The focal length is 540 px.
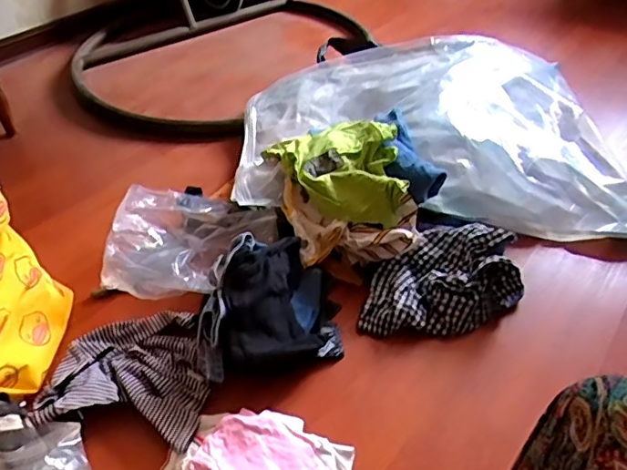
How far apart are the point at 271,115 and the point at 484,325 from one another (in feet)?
2.684

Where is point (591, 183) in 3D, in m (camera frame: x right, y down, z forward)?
(0.685, -0.127, 1.320)

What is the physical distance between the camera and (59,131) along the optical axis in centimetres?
159.6

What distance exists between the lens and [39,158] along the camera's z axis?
4.929ft

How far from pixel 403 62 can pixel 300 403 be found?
1069 millimetres

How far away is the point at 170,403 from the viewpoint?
86.3 centimetres

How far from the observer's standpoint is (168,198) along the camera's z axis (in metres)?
1.166

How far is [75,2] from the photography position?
2.084 m

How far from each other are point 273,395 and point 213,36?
5.425 ft

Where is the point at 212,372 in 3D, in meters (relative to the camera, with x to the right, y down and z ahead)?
(-0.163, 0.224, 0.869)

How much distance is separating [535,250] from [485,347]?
0.342 metres

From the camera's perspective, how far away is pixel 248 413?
2.775 ft

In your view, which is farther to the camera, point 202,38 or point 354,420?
point 202,38

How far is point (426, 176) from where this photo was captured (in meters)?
1.085

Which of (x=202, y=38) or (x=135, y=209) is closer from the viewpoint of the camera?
(x=135, y=209)

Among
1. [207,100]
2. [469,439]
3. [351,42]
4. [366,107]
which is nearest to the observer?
[469,439]

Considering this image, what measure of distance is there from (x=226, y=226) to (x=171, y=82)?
0.943m

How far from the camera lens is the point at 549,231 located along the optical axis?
1222 millimetres

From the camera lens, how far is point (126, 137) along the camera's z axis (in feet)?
5.255

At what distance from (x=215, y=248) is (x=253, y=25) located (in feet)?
4.729

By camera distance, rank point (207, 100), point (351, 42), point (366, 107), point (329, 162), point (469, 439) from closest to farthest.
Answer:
point (469, 439), point (329, 162), point (366, 107), point (207, 100), point (351, 42)

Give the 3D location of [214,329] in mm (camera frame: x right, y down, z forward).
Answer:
(-158, 151, 856)

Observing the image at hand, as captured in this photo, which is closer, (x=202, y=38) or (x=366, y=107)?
(x=366, y=107)
